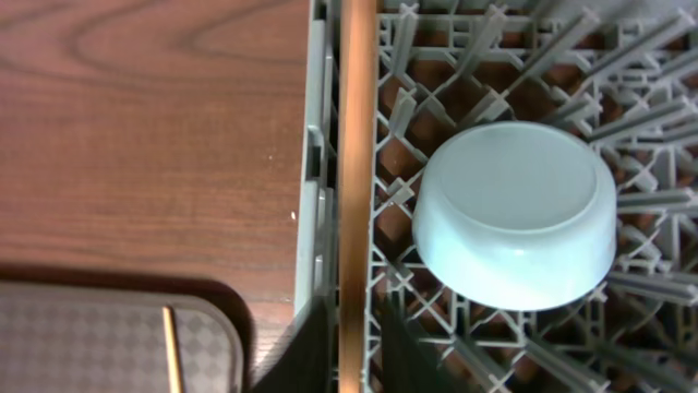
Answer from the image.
the bowl @ (515, 219) forward offset from the jaw tips along the tool axis:
84 millimetres
